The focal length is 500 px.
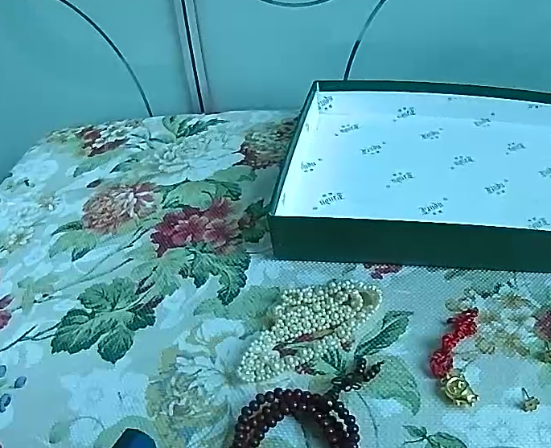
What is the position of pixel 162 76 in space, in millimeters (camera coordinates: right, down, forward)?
(-133, -171, 542)

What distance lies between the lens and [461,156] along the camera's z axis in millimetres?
393

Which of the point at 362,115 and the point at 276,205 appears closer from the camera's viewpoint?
the point at 276,205

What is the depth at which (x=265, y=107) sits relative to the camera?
1.788 feet

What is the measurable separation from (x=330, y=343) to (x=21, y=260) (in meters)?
0.265

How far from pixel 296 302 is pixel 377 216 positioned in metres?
0.098

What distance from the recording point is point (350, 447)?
0.668ft

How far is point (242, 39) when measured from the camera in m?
0.499

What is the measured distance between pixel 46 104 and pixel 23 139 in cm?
7.4

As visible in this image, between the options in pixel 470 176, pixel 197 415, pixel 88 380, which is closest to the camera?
pixel 197 415

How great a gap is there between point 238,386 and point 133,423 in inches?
2.43

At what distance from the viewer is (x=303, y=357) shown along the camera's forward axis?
0.255 m

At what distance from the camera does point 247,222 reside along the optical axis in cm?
35.6

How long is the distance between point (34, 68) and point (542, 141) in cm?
58.0

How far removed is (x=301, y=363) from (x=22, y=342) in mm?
193

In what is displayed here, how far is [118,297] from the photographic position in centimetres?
31.6

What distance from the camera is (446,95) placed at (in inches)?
17.09

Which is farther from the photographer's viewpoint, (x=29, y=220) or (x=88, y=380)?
(x=29, y=220)

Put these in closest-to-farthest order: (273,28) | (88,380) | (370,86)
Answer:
1. (88,380)
2. (370,86)
3. (273,28)

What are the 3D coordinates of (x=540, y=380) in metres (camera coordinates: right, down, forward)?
(0.139, 0.080, 0.224)

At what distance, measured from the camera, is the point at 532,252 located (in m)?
0.273

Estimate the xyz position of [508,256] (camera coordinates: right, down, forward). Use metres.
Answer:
(0.143, 0.017, 0.279)
